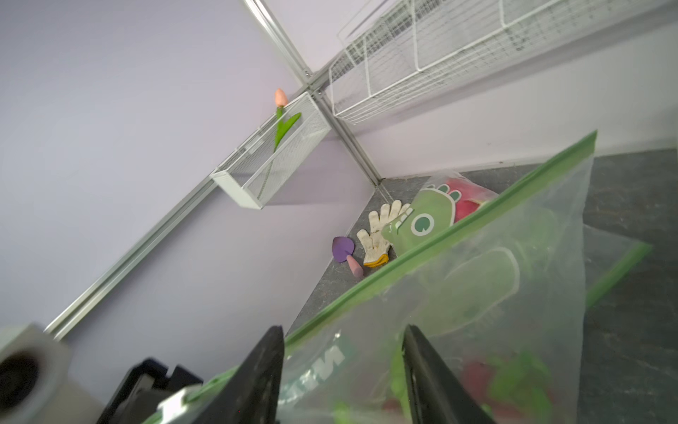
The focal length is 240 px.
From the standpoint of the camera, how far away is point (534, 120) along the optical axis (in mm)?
471

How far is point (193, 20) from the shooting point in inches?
22.58

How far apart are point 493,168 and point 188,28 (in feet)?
2.610

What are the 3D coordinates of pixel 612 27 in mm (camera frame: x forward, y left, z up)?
(336, -387, 236)

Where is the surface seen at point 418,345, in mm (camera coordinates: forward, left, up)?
(82, -27, -44)

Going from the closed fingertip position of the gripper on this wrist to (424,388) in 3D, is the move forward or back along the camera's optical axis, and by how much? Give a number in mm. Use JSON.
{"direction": "back", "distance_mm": 21}

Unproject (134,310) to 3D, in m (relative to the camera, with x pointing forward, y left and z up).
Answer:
(0.494, 0.431, -0.202)

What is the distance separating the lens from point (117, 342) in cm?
47.9

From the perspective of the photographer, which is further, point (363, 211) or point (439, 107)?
point (363, 211)

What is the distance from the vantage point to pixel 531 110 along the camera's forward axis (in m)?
0.464

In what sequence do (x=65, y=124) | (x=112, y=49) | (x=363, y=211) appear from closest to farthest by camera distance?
(x=65, y=124), (x=112, y=49), (x=363, y=211)

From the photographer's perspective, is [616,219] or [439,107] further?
[439,107]

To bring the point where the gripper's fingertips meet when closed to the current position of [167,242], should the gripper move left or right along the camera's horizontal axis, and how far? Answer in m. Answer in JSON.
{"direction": "left", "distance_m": 0.386}

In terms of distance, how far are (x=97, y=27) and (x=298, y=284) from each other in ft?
2.276

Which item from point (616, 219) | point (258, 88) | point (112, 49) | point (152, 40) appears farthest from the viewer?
point (258, 88)

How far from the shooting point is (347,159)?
827 millimetres

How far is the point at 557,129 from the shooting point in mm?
461

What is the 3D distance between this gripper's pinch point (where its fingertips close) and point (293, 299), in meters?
0.641

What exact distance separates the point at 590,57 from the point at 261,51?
71.0cm

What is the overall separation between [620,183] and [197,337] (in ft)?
2.825

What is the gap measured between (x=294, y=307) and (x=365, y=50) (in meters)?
0.655

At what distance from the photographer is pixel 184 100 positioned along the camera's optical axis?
1.827 ft

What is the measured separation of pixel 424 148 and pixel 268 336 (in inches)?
26.77

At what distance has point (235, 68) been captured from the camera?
0.627m

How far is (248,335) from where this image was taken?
2.023 feet

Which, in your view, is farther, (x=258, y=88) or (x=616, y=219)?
(x=258, y=88)

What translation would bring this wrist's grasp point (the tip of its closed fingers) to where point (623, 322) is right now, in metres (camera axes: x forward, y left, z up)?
(0.183, -0.330, -0.077)
